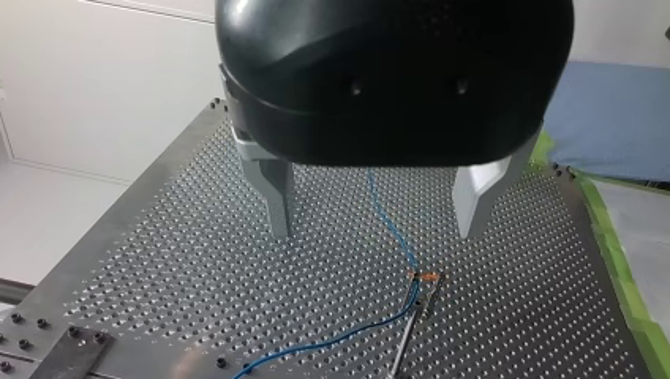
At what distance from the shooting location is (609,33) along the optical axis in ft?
4.49

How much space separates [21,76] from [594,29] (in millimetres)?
1879

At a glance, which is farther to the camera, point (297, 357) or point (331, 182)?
point (331, 182)

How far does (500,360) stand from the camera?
0.61 m

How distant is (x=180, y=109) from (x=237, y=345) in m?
1.28

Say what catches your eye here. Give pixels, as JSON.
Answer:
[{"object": "blue cable", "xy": [391, 229]}, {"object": "clip post", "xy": [427, 278]}]

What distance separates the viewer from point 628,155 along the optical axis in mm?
1114

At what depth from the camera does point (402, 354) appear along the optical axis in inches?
21.23

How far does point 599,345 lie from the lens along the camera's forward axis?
0.65 metres

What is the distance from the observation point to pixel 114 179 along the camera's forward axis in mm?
1906

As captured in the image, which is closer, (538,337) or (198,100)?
(538,337)

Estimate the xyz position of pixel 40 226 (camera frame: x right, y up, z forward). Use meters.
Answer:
(-1.051, -0.078, 1.687)

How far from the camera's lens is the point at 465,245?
789mm

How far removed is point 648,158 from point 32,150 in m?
2.07

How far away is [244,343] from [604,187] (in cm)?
83.9

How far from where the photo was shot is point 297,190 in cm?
84.9

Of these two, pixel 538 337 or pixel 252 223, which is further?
pixel 252 223

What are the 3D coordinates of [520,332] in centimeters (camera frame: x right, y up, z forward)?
(24.3, -17.3, 65.0)
